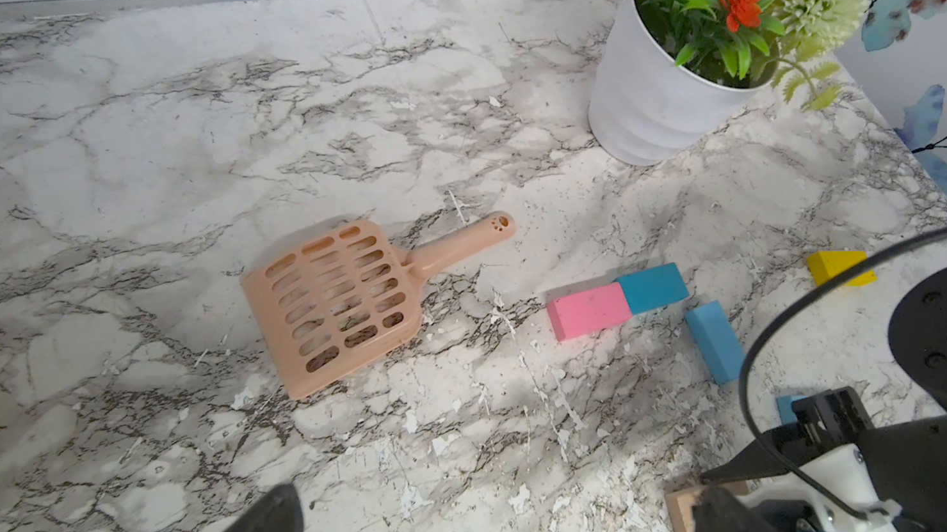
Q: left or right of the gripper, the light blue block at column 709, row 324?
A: Right
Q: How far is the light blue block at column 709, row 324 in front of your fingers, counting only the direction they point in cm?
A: Roughly 22.6 centimetres
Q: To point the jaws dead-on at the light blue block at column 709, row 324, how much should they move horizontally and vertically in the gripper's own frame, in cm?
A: 17.3 centimetres right; 11.4 centimetres down
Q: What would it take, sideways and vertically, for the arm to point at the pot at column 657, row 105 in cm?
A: 12.6 centimetres right; 3.7 centimetres up
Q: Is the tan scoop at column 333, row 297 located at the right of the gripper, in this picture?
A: No
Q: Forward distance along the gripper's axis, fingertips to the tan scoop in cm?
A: Roughly 17.2 centimetres
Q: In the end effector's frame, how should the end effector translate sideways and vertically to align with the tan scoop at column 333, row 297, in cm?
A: 10.3 centimetres left; 5.7 centimetres down
